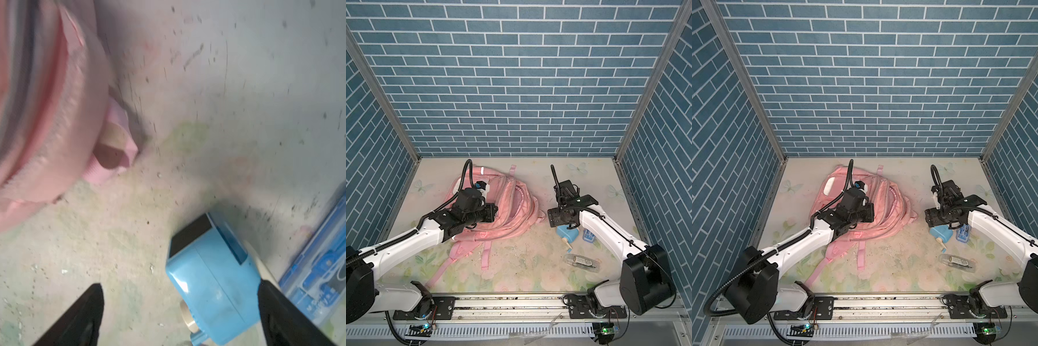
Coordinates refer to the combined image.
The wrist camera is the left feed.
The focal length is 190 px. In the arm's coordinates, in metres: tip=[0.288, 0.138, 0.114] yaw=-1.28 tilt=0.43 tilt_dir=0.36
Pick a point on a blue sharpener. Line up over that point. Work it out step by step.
Blue sharpener: at (213, 287)
Going straight down, the gripper lands at: (177, 257)
Offset right in the picture ≈ 0.025 m
Offset up in the picture ≈ -0.019 m
Picture right, in the arm's axes = (cos(yaw), sin(yaw)) = (cos(-1.28), sin(-1.28)) = (0.287, -0.958)
Picture up, in the arm's axes = (-sin(yaw), cos(yaw)) = (0.958, 0.287)
Move = offset right × picture right + offset up × picture up = 0.025 × (0.287, -0.958) + (-0.019) × (0.958, 0.287) = (-0.011, -0.029) m
New position = tip + move = (0.288, 0.138) + (-0.011, -0.029) = (0.277, 0.109) m
Distance to move = √((-0.011)² + (-0.029)²) = 0.031 m
Lined up already (within 0.02 m)? 0.031 ≥ 0.02, so no
